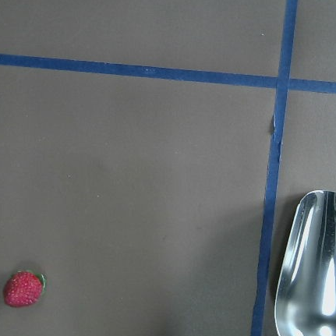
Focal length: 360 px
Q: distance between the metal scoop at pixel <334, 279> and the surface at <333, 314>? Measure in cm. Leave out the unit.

3.0

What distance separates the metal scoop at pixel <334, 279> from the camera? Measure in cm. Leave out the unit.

30.6

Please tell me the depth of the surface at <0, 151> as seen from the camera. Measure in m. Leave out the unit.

0.339

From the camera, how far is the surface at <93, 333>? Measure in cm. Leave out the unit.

34.1

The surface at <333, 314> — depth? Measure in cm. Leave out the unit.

30.5

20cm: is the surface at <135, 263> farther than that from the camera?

yes

